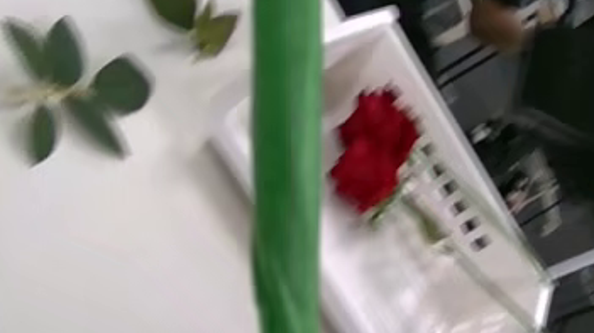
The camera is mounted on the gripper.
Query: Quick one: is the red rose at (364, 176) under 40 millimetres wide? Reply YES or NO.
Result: NO
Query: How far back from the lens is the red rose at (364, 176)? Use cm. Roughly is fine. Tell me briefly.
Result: In this image, the depth of the red rose at (364, 176) is roughly 66 centimetres.
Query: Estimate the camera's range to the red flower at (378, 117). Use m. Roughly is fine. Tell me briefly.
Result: The camera is separated from the red flower at (378, 117) by 0.69 metres.
